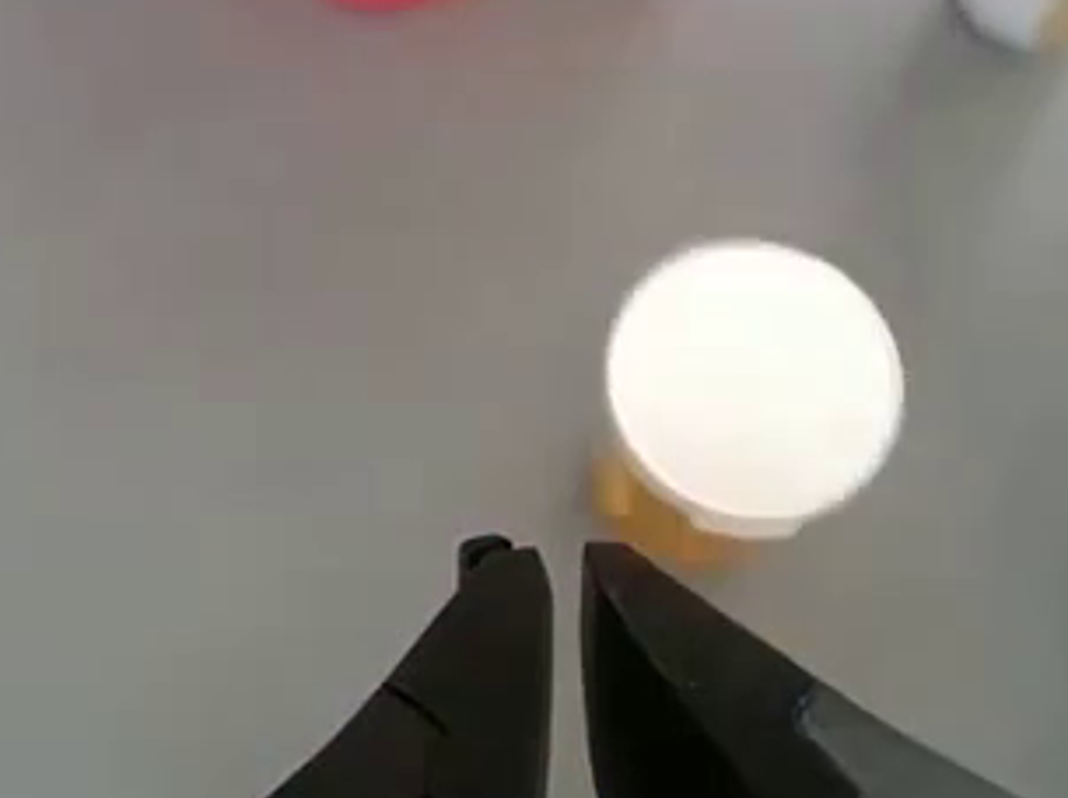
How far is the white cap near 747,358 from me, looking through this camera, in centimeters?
Looks like 17.2 cm.
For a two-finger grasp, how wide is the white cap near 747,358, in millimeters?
43 mm wide.
